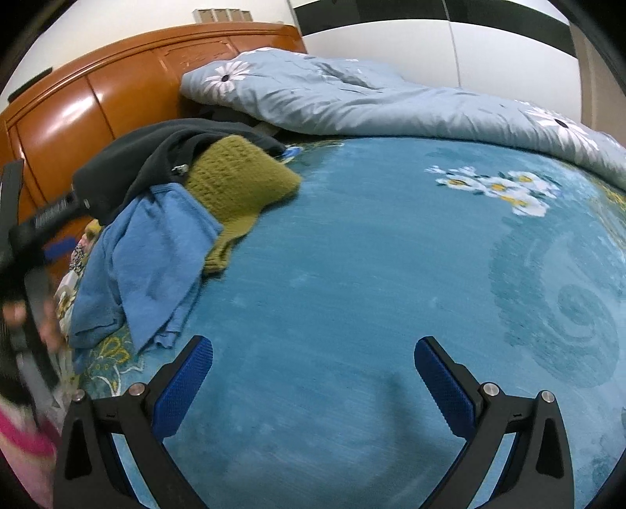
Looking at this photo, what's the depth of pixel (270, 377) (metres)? ~0.140 metres
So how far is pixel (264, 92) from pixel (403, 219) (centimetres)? ~50.8 centimetres
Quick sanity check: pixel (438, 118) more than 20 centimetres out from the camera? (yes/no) Yes
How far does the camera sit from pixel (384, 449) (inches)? ~3.7 inches
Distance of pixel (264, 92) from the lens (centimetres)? ~47.2 centimetres
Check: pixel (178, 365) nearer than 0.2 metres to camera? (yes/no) Yes
